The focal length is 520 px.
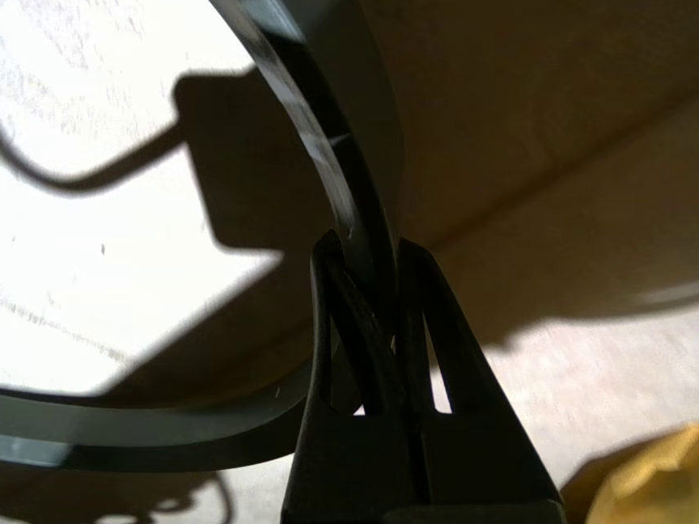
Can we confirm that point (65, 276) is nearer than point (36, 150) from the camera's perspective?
No

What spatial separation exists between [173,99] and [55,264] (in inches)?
3.07

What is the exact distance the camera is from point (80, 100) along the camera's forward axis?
11.9 centimetres

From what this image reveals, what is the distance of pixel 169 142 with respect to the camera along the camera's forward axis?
12.5 centimetres

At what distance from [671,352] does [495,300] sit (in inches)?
2.78

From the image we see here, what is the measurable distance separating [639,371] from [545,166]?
0.359 ft

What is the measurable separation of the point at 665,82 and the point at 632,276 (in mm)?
63

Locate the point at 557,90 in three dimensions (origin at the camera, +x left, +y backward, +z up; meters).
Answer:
(-0.043, -0.109, 0.035)

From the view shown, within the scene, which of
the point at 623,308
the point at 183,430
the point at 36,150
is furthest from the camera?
the point at 183,430

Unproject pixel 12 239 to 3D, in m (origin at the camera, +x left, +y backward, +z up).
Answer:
(0.100, -0.153, 0.007)

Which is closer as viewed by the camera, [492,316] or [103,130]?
[103,130]

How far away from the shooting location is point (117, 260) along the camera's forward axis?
15.8 cm

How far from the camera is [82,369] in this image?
207 millimetres

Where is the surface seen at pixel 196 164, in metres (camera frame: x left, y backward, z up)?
(0.038, -0.129, 0.024)

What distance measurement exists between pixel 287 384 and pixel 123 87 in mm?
116

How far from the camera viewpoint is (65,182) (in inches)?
5.33

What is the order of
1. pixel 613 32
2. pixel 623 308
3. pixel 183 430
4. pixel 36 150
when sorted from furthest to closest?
pixel 183 430
pixel 623 308
pixel 36 150
pixel 613 32

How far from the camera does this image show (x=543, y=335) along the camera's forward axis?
0.574 feet

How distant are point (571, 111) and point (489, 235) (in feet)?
0.130

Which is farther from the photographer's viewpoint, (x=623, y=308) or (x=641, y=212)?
(x=623, y=308)

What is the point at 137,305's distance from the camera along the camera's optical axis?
173mm

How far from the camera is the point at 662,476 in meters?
0.209

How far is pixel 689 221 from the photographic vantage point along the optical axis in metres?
0.134
